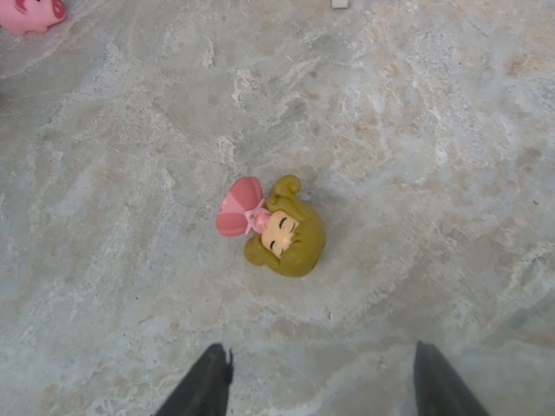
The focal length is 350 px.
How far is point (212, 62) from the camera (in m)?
0.26
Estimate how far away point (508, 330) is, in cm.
17.6
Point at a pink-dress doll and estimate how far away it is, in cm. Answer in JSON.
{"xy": [275, 228], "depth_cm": 17.4}
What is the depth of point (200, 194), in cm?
21.8
